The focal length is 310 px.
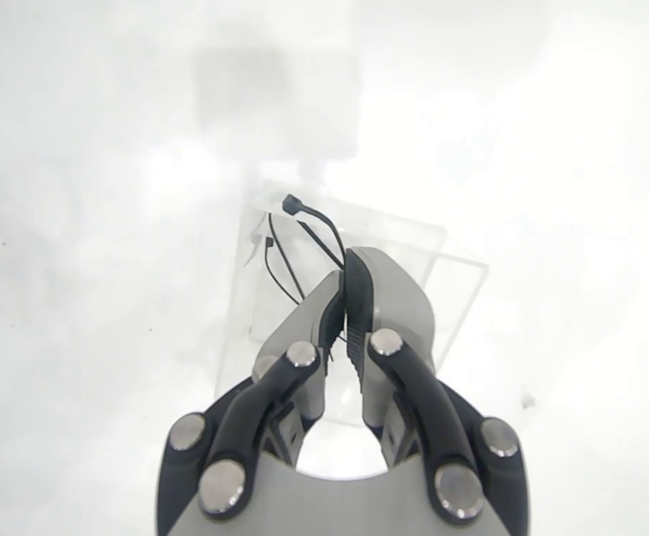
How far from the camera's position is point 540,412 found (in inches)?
7.50

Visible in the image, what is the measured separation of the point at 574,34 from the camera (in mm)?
118

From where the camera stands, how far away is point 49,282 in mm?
170

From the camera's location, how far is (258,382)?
7.4 cm

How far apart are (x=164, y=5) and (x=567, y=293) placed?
22.6cm

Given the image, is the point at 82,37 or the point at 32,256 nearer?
the point at 82,37

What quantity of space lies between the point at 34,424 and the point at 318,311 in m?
0.23

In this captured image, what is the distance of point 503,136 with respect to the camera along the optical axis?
0.13 metres

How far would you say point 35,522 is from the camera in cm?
25.1

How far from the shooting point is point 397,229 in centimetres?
15.1

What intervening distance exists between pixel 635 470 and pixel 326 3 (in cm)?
33.7

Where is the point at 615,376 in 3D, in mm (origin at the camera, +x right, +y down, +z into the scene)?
(177, 65, 177)

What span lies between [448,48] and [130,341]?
0.21 metres

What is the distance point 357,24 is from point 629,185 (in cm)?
14.3

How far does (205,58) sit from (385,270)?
112 mm

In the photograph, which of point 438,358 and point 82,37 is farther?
point 438,358

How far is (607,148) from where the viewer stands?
0.13 metres

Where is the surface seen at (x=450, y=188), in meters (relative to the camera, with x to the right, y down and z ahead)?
(0.060, -0.037, 0.142)

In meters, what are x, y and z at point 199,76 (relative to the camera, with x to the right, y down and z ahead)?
(-0.051, -0.078, 0.130)

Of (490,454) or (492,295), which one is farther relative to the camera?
(492,295)

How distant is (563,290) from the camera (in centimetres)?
15.8

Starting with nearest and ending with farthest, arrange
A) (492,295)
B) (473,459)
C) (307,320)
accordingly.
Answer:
(473,459), (307,320), (492,295)

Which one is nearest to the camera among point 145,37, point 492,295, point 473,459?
point 473,459
